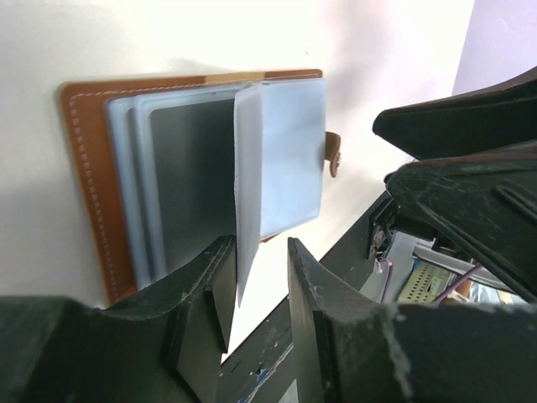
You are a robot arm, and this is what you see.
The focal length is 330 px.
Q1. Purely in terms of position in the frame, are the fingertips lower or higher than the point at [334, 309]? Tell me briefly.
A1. In the frame, the fingertips appear higher than the point at [334, 309].

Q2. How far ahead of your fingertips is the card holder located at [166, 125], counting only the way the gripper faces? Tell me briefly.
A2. About 2.2cm, forward only.

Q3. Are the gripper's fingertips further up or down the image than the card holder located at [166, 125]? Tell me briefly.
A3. In the image, the gripper's fingertips appear further down.

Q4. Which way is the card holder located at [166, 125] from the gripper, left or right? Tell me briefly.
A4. Left, no doubt.

